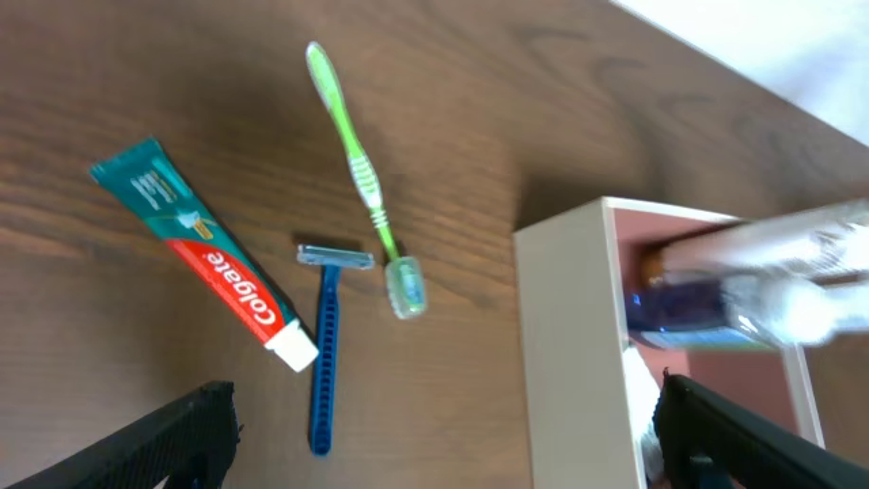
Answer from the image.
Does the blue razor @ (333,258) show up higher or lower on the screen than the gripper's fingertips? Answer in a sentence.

In the image, the blue razor @ (333,258) appears higher than the gripper's fingertips.

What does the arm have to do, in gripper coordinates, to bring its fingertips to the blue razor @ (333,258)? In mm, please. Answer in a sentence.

Measured from the fingertips in the gripper frame, the blue razor @ (333,258) lies 59 mm to the left, 44 mm down and 150 mm forward.

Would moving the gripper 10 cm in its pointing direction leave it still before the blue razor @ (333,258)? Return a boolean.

True

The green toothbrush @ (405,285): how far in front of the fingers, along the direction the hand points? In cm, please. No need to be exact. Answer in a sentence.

Ignoring sideways offset, the green toothbrush @ (405,285) is ahead of the fingertips along the approach axis by 16 cm.

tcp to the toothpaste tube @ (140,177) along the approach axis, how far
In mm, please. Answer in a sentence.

The remaining forward travel before the fingers are even with the toothpaste tube @ (140,177) is 144 mm.

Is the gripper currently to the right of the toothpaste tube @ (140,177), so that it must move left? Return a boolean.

True

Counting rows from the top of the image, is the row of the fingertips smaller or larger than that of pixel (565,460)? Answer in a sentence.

The row number is smaller for the fingertips.

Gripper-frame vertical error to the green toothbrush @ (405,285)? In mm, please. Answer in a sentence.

The up/down offset of the green toothbrush @ (405,285) from the tool axis, in the end effector's frame, is 67 mm down.

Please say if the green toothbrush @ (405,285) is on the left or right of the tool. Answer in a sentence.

To bring the tool in line with the green toothbrush @ (405,285), nudge it left.

